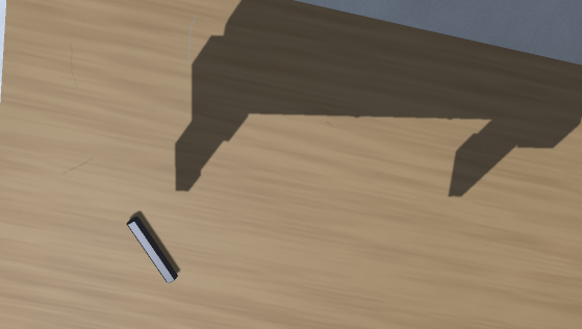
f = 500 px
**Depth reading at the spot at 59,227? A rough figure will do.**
8 in

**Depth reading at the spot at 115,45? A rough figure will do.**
7 in

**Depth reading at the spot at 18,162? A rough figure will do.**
7 in

